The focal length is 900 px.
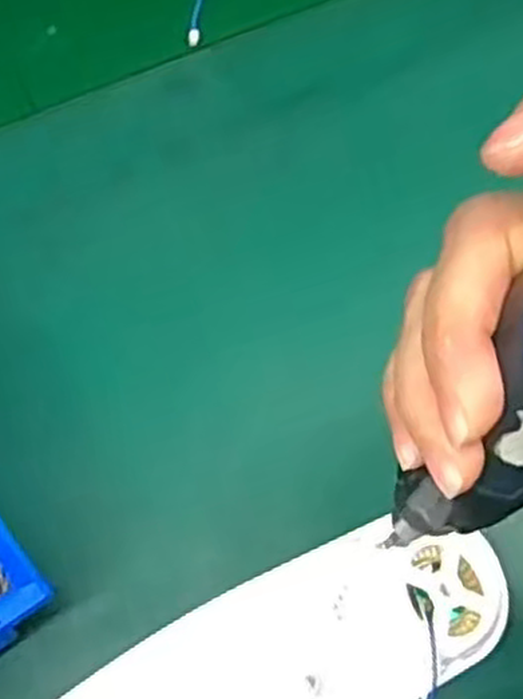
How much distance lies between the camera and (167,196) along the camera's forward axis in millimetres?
365

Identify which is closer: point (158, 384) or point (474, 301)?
point (474, 301)

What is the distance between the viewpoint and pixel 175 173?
1.205ft

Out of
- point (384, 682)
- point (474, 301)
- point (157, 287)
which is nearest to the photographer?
point (474, 301)

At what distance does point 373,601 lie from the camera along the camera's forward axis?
0.28 metres

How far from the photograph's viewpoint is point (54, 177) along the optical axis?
0.36 m

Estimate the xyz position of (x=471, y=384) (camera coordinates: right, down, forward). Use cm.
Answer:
(4.0, 0.7, 17.2)

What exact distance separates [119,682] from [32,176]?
20.0 centimetres

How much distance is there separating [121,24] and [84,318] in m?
0.27

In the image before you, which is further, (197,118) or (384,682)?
(197,118)

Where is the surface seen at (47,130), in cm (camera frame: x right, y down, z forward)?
(-8.8, -8.9, 36.8)

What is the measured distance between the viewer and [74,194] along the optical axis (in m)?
0.36

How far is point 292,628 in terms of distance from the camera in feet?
0.91

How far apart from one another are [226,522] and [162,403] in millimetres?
51

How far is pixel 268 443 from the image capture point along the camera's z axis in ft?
1.09

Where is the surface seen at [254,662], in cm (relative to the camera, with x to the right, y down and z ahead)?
(-0.2, 9.4, 27.3)

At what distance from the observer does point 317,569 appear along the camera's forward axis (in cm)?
28.3

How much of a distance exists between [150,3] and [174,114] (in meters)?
0.22

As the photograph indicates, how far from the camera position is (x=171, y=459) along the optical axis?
332mm

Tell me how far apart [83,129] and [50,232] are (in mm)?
48

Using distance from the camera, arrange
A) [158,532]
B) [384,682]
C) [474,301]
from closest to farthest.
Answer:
[474,301] → [384,682] → [158,532]

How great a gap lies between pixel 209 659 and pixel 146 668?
19mm
